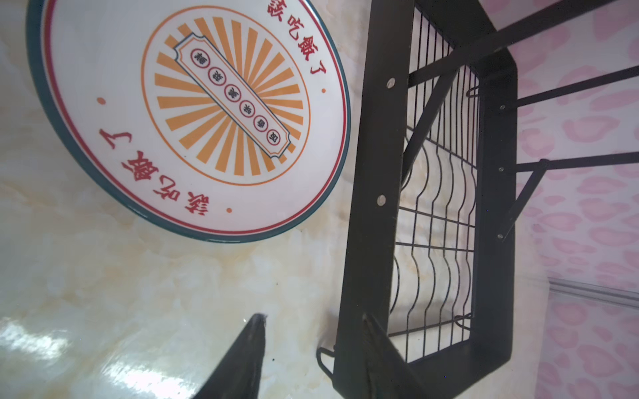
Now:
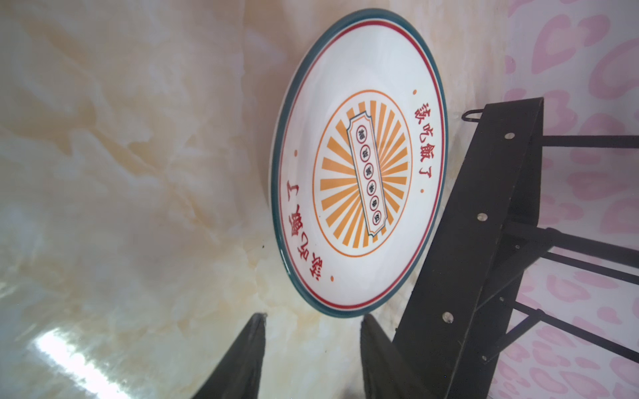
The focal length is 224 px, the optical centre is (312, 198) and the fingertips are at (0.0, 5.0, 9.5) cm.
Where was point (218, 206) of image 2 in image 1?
[49, 182]
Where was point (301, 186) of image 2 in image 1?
[135, 132]
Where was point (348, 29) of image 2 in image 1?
out of view
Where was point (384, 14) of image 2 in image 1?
out of view
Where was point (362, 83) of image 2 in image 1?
[171, 7]
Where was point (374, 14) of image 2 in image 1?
out of view
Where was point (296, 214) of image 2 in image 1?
[140, 160]
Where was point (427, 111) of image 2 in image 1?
[281, 3]
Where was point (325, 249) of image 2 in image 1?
[211, 185]
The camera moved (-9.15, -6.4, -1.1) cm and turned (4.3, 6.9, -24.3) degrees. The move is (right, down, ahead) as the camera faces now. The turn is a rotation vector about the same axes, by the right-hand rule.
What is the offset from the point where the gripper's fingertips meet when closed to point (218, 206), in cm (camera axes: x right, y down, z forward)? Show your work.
Match in image 1: (49, 182)
Lens distortion: small
Corrected for the turn = (49, 182) rotated by (-4.3, -6.9, 24.3) degrees = (15, 69)
Parallax in x = 15 - 218 = -203 px
Pixels from centre = 15 - 312 = -297 px
Depth = (focal length * move right - pixels from centre * move ahead) / parallax = (224 * (-9.15) - (-297) * (-1.1)) / (-203) = (-2049.6 - 326.7) / (-203) = -2376.3 / (-203) = 11.7 cm
Right of the camera = (x - centre x) * depth / focal length = (218 - 312) * 11.7 / 224 = -4.9 cm
Down from the camera = (y - centre y) * depth / focal length = (206 - 198) * 11.7 / 224 = 0.4 cm
From the fingertips = (right, down, depth) - fingertips = (-4.9, 0.4, 11.7) - (0.0, 5.0, 9.5) = (-4.9, -4.6, 2.2) cm
Would the fingertips close on that exact spot? no
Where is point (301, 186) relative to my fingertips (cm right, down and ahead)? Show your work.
Match in image 1: (135, 132)
Lens distortion: small
Corrected for the turn = (135, 132) rotated by (-4.3, -6.9, 24.3) degrees = (139, 67)
Parallax in x = 139 - 301 = -162 px
Pixels from centre = 139 - 312 = -173 px
Depth = (focal length * move right - pixels from centre * move ahead) / parallax = (224 * (-9.15) - (-173) * (-1.1)) / (-162) = (-2049.6 - 190.3) / (-162) = -2239.9 / (-162) = 13.8 cm
Right of the camera = (x - centre x) * depth / focal length = (301 - 312) * 13.8 / 224 = -0.7 cm
Down from the camera = (y - centre y) * depth / focal length = (186 - 198) * 13.8 / 224 = -0.7 cm
From the fingertips = (right, down, depth) - fingertips = (-0.7, -0.7, 13.8) - (0.0, 5.0, 9.5) = (-0.7, -5.7, 4.3) cm
Would the fingertips close on that exact spot? no
